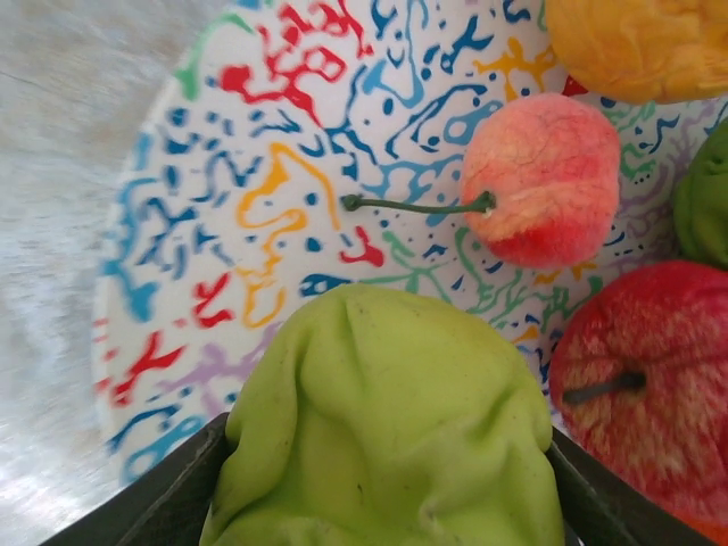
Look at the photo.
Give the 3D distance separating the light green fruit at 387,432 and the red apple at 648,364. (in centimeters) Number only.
7
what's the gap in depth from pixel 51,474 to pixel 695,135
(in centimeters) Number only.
4
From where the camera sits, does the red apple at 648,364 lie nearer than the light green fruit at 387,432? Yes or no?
no
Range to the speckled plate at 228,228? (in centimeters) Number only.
11
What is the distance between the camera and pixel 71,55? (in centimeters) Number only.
10
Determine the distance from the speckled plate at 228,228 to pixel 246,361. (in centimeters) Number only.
4
